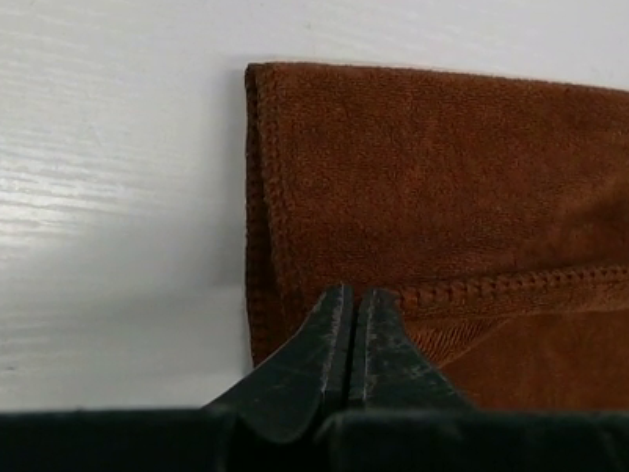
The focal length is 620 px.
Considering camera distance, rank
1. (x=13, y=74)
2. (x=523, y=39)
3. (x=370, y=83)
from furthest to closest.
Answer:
(x=523, y=39), (x=370, y=83), (x=13, y=74)

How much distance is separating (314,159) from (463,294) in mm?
71

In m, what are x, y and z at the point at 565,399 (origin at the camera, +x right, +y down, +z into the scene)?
(0.106, 0.069, 0.249)

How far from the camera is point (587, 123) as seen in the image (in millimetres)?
241

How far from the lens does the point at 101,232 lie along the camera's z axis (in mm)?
195

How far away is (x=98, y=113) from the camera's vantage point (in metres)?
0.20

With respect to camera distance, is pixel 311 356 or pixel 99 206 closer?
pixel 311 356

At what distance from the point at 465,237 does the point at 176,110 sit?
110 millimetres

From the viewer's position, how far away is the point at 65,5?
0.19m

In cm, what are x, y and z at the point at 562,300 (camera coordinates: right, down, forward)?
(9.9, 2.6, 23.5)

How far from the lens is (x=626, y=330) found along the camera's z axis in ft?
0.85

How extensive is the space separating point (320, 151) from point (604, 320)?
14.7 cm

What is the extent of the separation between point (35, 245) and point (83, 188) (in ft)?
0.07

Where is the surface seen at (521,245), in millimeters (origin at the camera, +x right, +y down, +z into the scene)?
(81, 4, 231)

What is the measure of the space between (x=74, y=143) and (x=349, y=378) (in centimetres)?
13.7

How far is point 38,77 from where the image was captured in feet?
0.63

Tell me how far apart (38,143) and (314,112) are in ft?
0.28

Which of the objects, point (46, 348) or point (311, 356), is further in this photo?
point (46, 348)

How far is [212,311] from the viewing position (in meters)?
0.20

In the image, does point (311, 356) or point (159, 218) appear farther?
point (159, 218)

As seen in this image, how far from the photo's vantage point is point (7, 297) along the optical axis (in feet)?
0.61

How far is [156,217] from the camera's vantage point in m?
0.20

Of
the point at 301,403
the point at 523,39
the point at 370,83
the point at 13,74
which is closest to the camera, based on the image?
the point at 301,403
